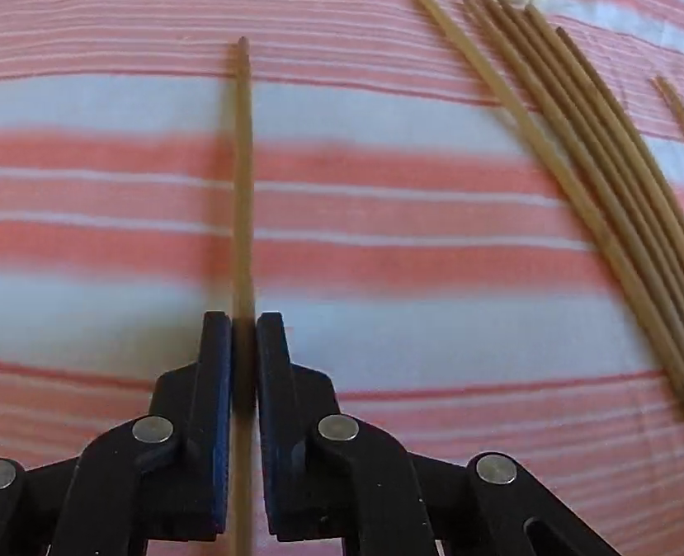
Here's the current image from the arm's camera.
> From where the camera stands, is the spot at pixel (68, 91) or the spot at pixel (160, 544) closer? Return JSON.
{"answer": "spot at pixel (160, 544)"}
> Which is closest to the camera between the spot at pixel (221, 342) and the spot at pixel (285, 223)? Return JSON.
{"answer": "spot at pixel (221, 342)"}
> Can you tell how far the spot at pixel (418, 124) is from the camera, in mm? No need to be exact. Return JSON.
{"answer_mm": 172}
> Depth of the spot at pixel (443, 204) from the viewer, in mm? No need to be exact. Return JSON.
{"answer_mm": 158}
